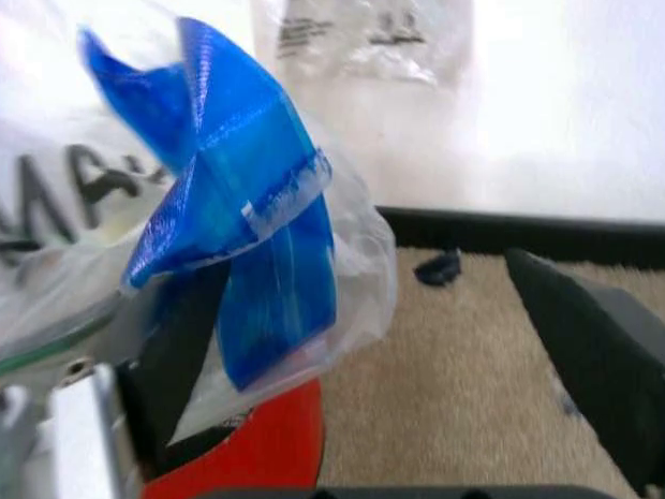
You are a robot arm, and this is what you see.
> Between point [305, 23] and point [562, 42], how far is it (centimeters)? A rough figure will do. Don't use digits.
twenty-eight centimetres
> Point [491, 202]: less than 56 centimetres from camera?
yes
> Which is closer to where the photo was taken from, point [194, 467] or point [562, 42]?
point [194, 467]
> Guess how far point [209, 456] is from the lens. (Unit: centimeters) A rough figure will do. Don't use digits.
twenty-two centimetres
